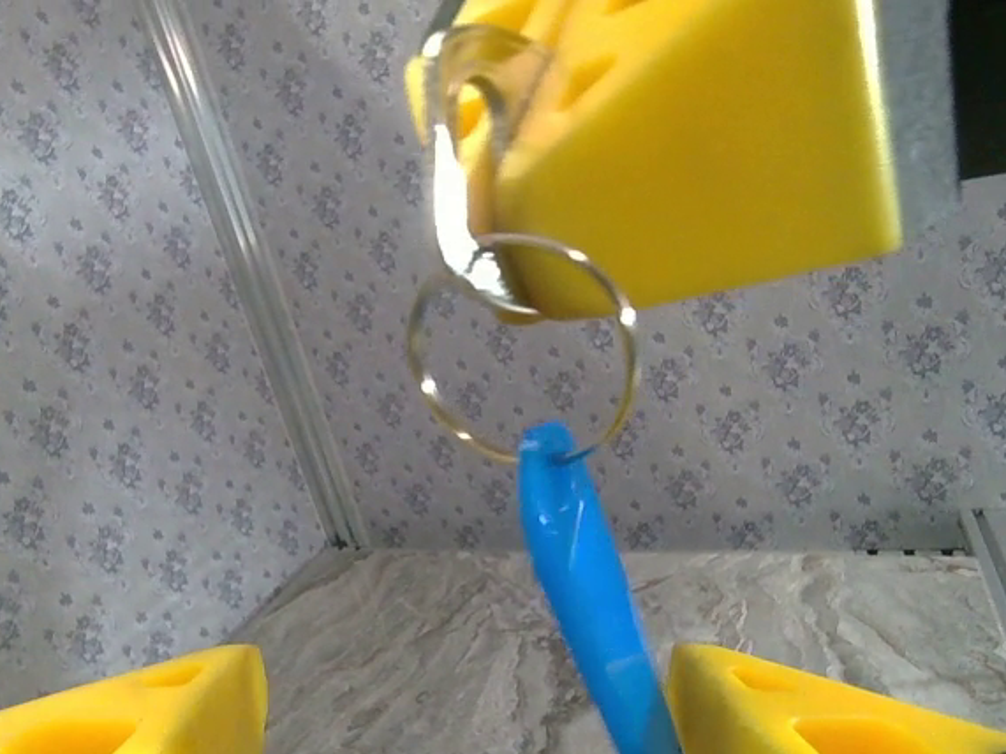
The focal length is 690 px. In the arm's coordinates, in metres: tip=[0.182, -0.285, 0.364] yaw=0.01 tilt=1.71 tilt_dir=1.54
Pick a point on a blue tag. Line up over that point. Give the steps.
Blue tag: at (599, 647)
Spot straight below the gripper: below the picture
Offset right in the picture ≈ 0.019 m
Offset up in the picture ≈ -0.015 m, after correcting for the viewing angle (in raw pixels, the point is above the landing spot)
Picture right, in the arm's axes = (cos(yaw), sin(yaw)) = (cos(0.01), sin(0.01)) = (1.000, 0.010)
Picture up, in the arm's axes = (-sin(yaw), cos(yaw)) = (-0.010, 1.000)
Move = offset right × picture right + offset up × picture up = 0.019 × (1.000, 0.010) + (-0.015) × (-0.010, 1.000) = (0.019, -0.015) m
New position = tip + move = (0.182, -0.285) + (0.019, -0.015) = (0.201, -0.300) m
Distance to move = √(0.019² + (-0.015)²) = 0.024 m
Already lined up (within 0.02 m)? 0.024 ≥ 0.02, so no
